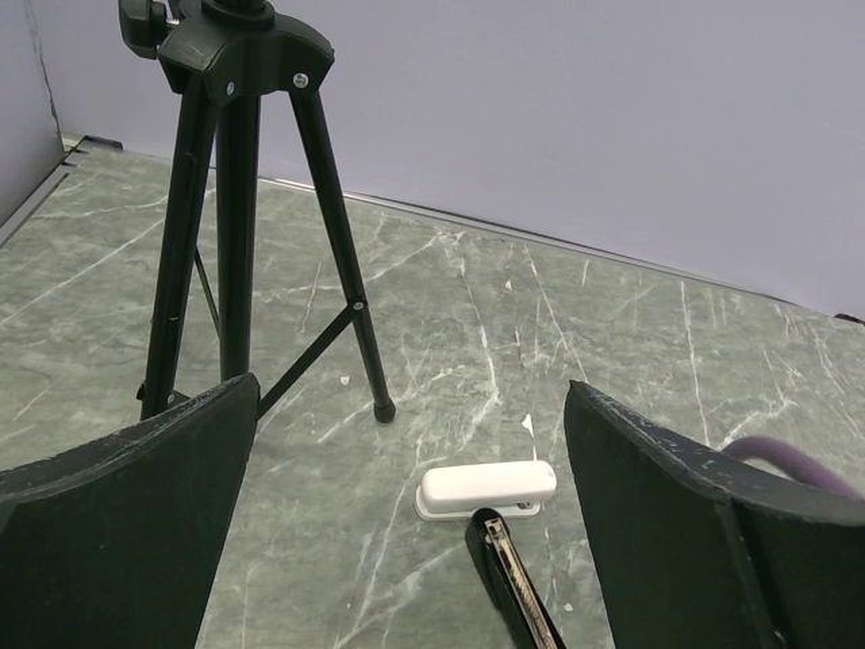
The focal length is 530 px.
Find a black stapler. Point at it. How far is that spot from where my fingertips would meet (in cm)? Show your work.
Where the fingertips would meet: at (409, 391), depth ≈ 14.9 cm
Black stapler: at (511, 591), depth ≈ 36.4 cm
Ahead = object depth − fingertip depth = 36.4 − 14.9 = 21.5 cm
Right of the fingertips ≈ 6.2 cm
Down from the fingertips ≈ 16.5 cm
Straight-line distance = √(ahead² + right² + down²) = √(21.5² + 6.2² + 16.5²) = 27.8 cm
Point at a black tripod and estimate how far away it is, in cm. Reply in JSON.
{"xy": [230, 53], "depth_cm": 18.8}
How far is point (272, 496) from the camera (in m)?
0.39
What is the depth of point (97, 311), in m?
0.46
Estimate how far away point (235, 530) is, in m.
0.37
